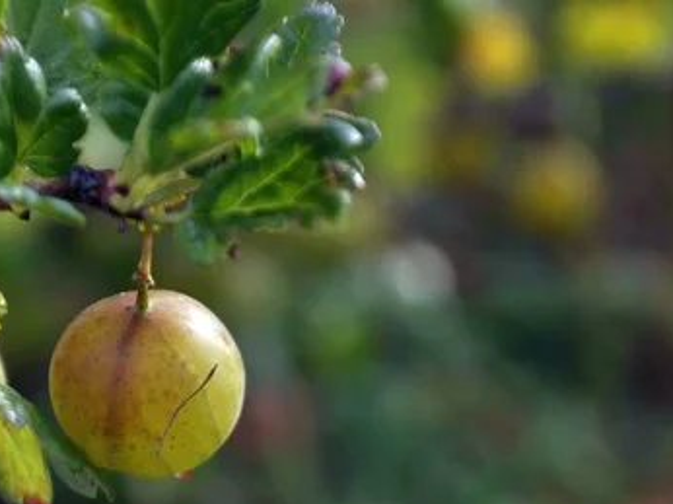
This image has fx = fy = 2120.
**Measure the straight-line distance from the thin stem at [144, 267] to the spot at pixel [141, 380]. Reply in plain English.**
About 0.4 inches.

**Tell me the distance from the camera to the gooseberry at [148, 384]. Reply in plain English.**
That's 7.0 inches.

**Less than 4 inches from the camera: is that where the dark green leaf at [281, 180] is?**
no

**I need to know: is the thin stem at [144, 267] over 3 inches from the camera?**
yes

**How far is the spot at pixel [141, 380] from me, looking through this camera? Reply in plain English.**
Looks like 7.0 inches.

**I need the actual distance from the gooseberry at [148, 384] to the dark green leaf at [281, 180], not the on-screen one. Reply in plain English.**
It comes to 0.8 inches.

**Where along the depth axis is the spot at pixel [216, 234], counting from the camera? Reply in plain English.**
Roughly 6.7 inches.

